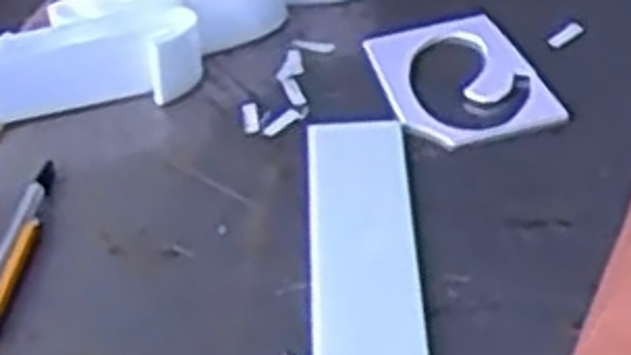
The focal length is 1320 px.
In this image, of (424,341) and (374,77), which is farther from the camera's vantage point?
(374,77)

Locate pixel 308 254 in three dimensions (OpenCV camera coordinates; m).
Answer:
(-0.004, 0.037, 0.645)

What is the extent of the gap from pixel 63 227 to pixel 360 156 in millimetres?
156

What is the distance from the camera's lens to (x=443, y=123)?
712mm

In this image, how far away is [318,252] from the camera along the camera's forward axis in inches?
24.78

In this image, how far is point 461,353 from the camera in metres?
0.583

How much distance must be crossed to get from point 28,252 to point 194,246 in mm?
81

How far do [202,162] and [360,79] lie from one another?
109 millimetres

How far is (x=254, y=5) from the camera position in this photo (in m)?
0.773

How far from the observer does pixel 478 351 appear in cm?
58.2

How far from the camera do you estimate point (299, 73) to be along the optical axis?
75.1 centimetres

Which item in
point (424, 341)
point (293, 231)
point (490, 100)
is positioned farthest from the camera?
point (490, 100)

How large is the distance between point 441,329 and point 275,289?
0.270 ft

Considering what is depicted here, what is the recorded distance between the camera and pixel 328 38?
2.571 feet

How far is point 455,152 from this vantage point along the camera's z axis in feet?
2.283

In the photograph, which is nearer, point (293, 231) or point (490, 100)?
point (293, 231)

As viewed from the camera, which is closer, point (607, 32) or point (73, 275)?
point (73, 275)

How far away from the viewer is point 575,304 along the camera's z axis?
606mm

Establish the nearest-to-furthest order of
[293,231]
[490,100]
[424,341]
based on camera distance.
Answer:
1. [424,341]
2. [293,231]
3. [490,100]

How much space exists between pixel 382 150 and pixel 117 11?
0.174m

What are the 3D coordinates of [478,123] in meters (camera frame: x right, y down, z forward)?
(0.088, -0.029, 0.714)

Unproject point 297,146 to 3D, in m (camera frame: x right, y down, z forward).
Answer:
(-0.009, -0.017, 0.707)

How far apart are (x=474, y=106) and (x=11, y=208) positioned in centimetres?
25.4
